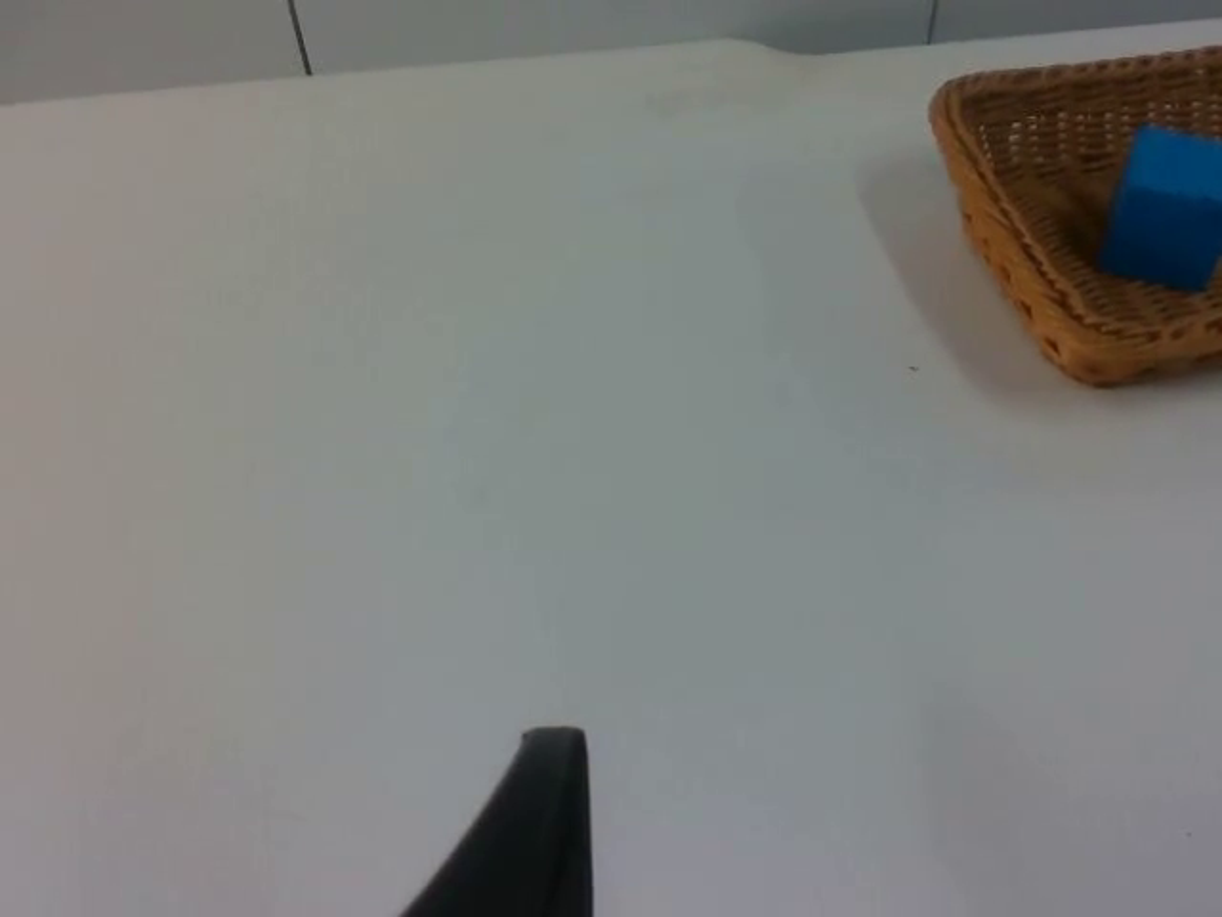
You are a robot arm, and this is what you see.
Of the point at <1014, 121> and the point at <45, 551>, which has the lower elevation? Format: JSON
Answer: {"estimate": "point at <45, 551>"}
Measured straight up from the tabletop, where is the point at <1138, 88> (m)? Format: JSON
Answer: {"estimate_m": 0.058}
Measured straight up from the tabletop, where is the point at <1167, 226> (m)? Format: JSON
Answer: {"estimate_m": 0.051}
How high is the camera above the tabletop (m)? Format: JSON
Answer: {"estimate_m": 0.389}
